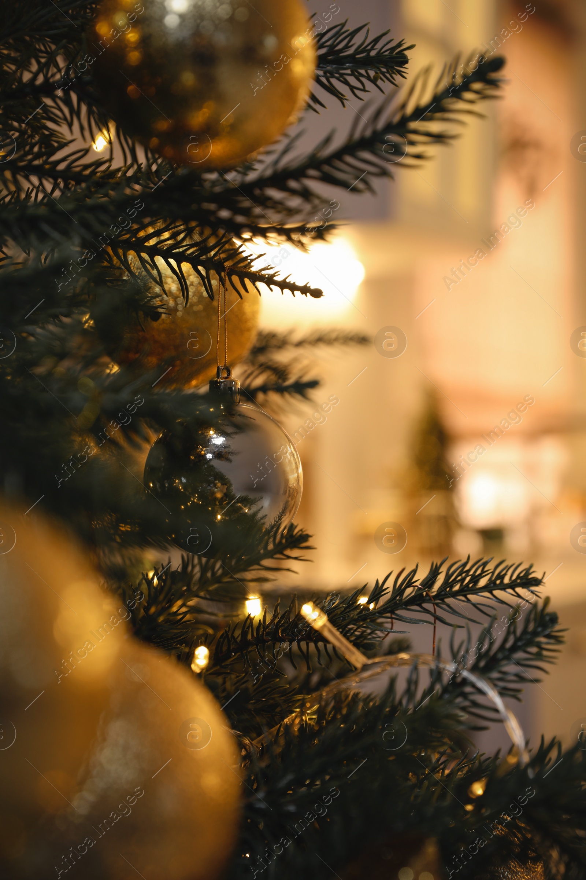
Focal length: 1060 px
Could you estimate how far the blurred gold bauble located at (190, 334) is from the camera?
515 millimetres.
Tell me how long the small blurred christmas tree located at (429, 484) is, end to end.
348 millimetres.
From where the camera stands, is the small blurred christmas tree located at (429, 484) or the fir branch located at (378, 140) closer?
The fir branch.
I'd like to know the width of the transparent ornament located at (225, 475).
64 millimetres.
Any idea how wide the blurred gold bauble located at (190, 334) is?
73 millimetres.
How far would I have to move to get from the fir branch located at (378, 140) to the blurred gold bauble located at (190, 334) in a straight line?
137 millimetres.
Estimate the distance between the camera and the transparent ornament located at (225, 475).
472 millimetres.
